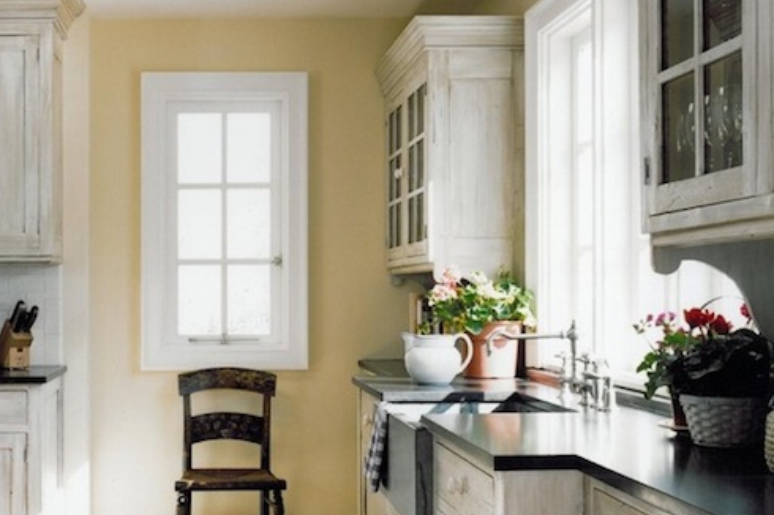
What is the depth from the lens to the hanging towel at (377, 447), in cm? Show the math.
Opposite edges: (379, 402), (373, 492)
Physical size across the view ≈ 27.5 cm
Apparent size = √((379 - 373)² + (492 - 402)²) = 90 px
Focal length ≈ 1080 px
Depth = focal length · physical size / apparent size = 1080 · 27.5 / 90 = 330.0 cm
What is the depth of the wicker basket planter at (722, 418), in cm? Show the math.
Opposite edges: (684, 420), (763, 424)
Physical size across the view ≈ 16.4 cm
Apparent size = √((763 - 684)² + (424 - 420)²) = 79 px
Depth = focal length · physical size / apparent size = 1080 · 16.4 / 79 = 224.2 cm
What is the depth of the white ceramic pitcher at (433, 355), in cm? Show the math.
Opposite edges: (404, 358), (472, 358)
Physical size across the view ≈ 23.7 cm
Apparent size = 472 - 404 = 68 px
Depth = focal length · physical size / apparent size = 1080 · 23.7 / 68 = 376.4 cm
